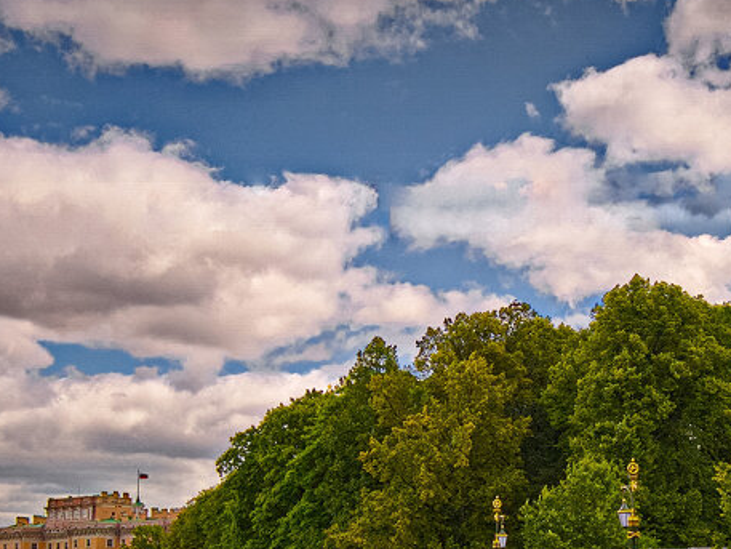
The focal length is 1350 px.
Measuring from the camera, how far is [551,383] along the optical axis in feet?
219

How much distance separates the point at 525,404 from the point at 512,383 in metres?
1.41

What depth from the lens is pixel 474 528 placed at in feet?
203

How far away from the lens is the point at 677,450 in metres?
58.5

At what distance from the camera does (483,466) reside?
2481 inches

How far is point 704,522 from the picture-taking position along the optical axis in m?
56.0

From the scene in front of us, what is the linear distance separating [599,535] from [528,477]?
563 inches

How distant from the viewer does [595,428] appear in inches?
2310

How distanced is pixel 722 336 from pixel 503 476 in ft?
41.4

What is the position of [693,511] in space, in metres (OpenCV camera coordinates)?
(13.98, 10.06, 56.10)

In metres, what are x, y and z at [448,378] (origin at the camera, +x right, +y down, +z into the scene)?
(3.97, 4.96, 63.90)

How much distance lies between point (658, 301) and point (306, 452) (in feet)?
77.0

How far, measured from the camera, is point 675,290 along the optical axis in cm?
6135

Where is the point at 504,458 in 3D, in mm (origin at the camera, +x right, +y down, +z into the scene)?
(6683, 8822, 63989)

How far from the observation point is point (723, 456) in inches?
2339

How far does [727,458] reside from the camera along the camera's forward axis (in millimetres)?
59021
